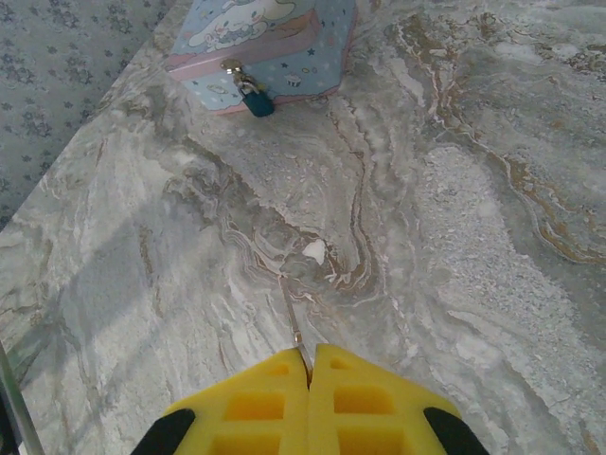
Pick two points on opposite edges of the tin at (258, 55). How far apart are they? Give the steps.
True size ≈ 18.3 cm
Endpoints: (170, 55), (346, 55)
Size in the image = 346 - 170 = 176 px
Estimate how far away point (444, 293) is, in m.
0.237
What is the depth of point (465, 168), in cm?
26.6
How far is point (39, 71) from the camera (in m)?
0.595
